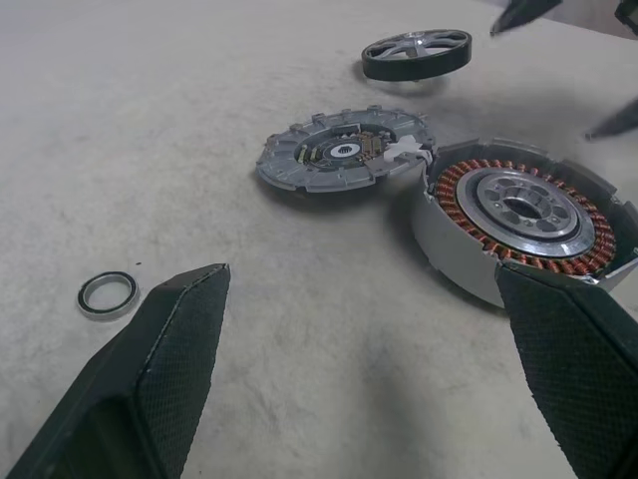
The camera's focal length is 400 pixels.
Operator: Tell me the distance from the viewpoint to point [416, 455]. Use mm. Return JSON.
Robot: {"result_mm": 94}
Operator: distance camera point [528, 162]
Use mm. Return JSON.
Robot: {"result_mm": 167}
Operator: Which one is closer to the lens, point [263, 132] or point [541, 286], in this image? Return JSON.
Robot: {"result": "point [541, 286]"}
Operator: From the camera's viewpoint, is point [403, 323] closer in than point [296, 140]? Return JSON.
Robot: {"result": true}
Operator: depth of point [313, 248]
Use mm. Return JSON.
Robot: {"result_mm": 145}
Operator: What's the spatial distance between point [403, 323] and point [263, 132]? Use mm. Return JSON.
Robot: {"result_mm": 122}
